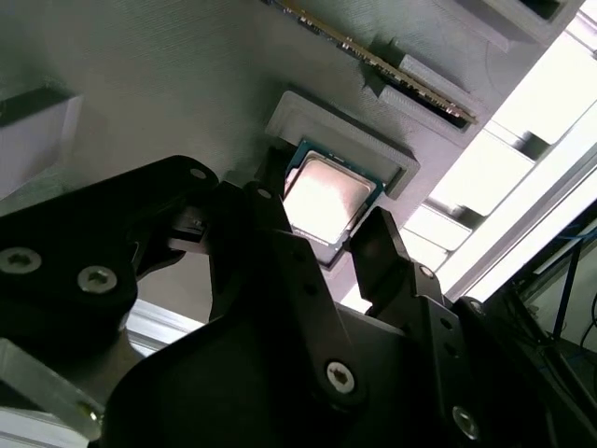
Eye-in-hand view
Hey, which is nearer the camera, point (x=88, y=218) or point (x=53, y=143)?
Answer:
Point (x=88, y=218).
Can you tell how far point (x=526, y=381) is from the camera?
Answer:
Roughly 86 millimetres.
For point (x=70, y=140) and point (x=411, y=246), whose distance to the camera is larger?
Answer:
Point (x=411, y=246).
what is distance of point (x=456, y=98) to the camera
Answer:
Roughly 112 millimetres.
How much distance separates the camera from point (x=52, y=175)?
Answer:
Roughly 157 millimetres.
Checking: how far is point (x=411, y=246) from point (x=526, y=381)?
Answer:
Roughly 99 millimetres.
